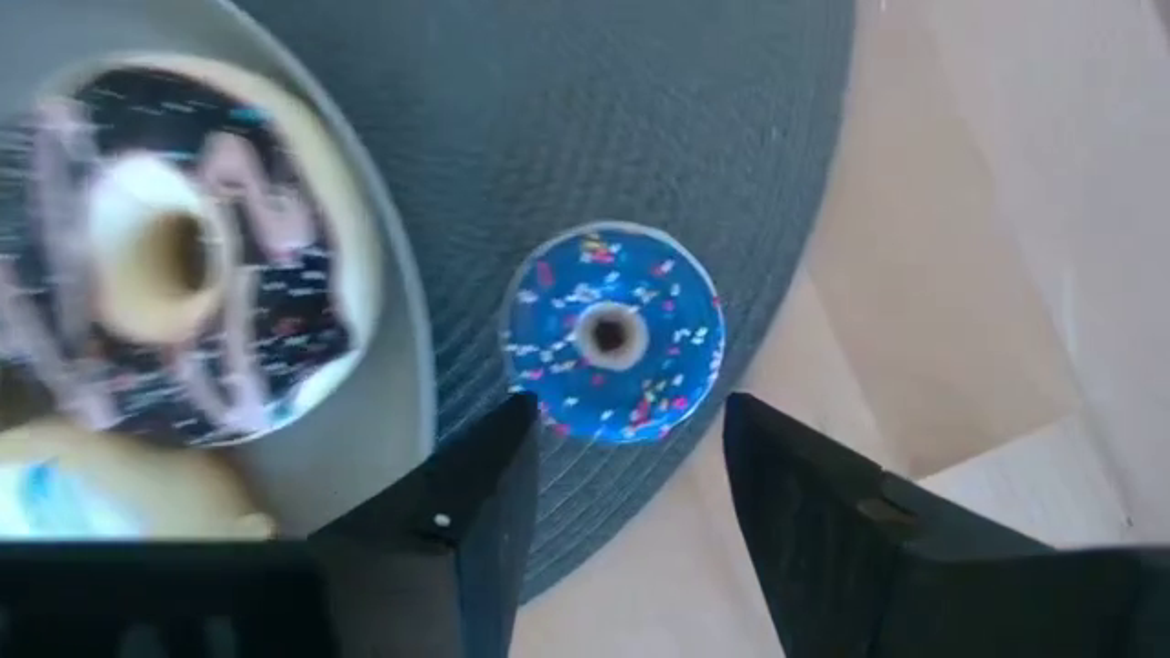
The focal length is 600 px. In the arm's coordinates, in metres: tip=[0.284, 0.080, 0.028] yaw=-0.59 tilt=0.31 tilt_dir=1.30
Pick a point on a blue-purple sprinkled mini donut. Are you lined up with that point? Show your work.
Blue-purple sprinkled mini donut: at (613, 335)
Spot straight below the gripper: (643, 410)
Error right in the picture ≈ -0.007 m
Error up in the picture ≈ 0.016 m
Picture right, in the arm's axes = (cos(yaw), sin(yaw)) = (cos(-0.59), sin(-0.59)) = (0.831, -0.556)
Picture up, in the arm's axes = (-sin(yaw), cos(yaw)) = (0.556, 0.831)
Move = error right × picture right + error up × picture up = -0.007 × (0.831, -0.556) + 0.016 × (0.556, 0.831) = (0.003, 0.017) m
Target = tip + move = (0.284, 0.080) + (0.003, 0.017) = (0.287, 0.097) m
Distance to move = √(0.003² + 0.017²) = 0.017 m
Lined up (within 0.02 m)? 0.017 < 0.02, so yes
